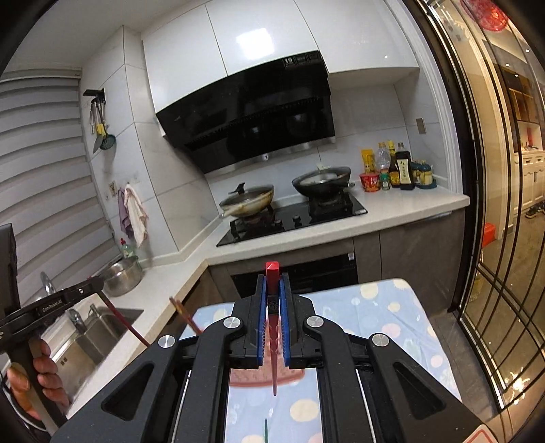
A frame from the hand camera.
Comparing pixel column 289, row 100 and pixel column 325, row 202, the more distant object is pixel column 325, row 202.
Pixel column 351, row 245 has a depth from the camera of 85.7cm.
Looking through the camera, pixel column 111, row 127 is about 77.9cm away.
